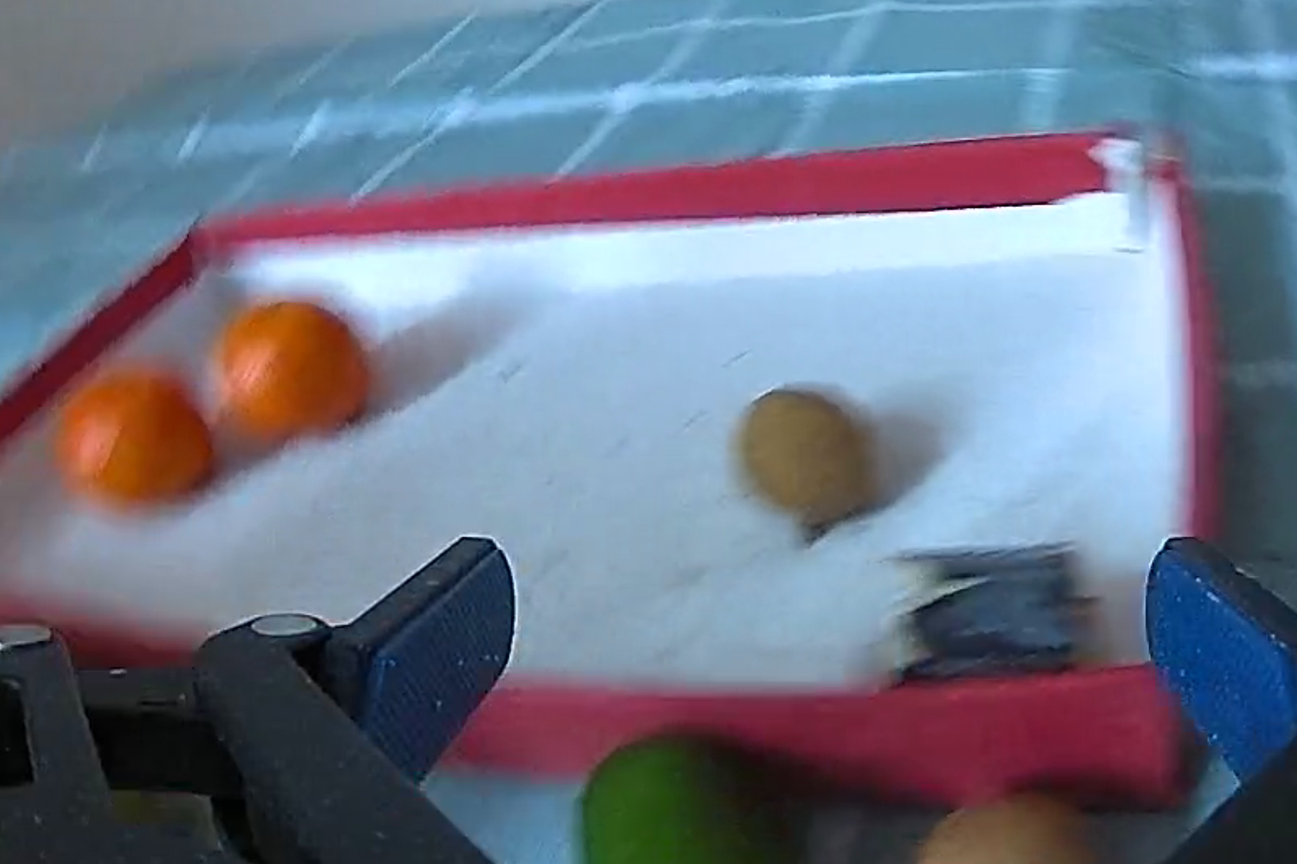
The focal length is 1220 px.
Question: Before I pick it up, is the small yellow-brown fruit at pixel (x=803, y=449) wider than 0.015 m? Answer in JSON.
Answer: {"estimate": true}

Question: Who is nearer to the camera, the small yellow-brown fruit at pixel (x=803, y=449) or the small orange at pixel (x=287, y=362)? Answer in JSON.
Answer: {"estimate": "small yellow-brown fruit"}

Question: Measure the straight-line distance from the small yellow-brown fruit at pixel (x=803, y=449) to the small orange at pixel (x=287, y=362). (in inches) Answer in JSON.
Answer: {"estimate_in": 5.8}

